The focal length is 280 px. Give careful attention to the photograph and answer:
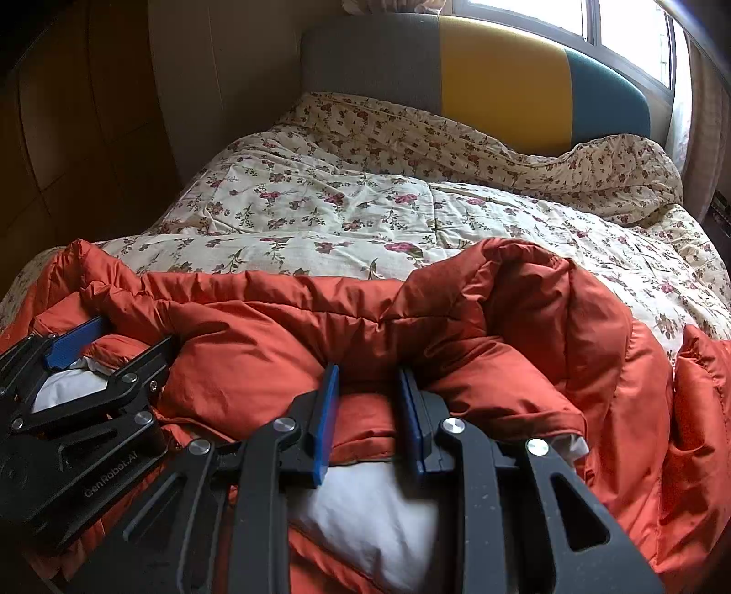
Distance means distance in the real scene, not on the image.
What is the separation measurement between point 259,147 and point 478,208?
467 millimetres

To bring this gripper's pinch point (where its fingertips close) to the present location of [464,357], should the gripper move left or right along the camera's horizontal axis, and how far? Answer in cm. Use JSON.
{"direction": "right", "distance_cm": 4.0}

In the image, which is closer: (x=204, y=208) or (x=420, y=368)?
(x=420, y=368)

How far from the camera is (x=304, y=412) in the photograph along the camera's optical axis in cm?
8.5

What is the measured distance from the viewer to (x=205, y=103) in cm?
91.8

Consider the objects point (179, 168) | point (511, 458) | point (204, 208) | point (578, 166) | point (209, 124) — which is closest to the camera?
point (511, 458)

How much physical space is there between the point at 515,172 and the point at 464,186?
292 mm

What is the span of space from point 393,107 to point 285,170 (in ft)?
1.268

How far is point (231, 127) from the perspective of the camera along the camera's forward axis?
1.012 metres

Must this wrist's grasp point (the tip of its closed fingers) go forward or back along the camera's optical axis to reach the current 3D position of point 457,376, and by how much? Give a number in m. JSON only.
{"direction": "back", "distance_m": 0.026}

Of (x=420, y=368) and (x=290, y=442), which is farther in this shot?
(x=420, y=368)

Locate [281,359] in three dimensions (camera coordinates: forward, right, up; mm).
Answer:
(109, -35, -23)

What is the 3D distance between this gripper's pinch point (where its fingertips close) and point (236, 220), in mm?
351

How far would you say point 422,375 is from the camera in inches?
4.66

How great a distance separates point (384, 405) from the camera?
10.8 centimetres

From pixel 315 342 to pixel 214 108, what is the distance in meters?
1.437

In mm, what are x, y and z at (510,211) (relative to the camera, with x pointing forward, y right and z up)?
(386, 231, 148)

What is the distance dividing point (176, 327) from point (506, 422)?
14.5 centimetres

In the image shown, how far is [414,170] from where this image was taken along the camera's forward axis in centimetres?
71.5

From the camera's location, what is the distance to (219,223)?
1.168ft

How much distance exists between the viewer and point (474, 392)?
0.299 ft

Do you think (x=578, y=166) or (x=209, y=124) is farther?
(x=209, y=124)

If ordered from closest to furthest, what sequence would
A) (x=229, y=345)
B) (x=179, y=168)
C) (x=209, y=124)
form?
(x=229, y=345) → (x=209, y=124) → (x=179, y=168)

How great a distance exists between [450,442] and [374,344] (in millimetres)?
59

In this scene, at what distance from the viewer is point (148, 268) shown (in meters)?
0.218

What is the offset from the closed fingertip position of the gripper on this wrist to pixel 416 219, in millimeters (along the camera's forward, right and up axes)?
(255, 73, 159)

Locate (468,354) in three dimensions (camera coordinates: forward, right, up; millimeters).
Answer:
(109, 43, -21)
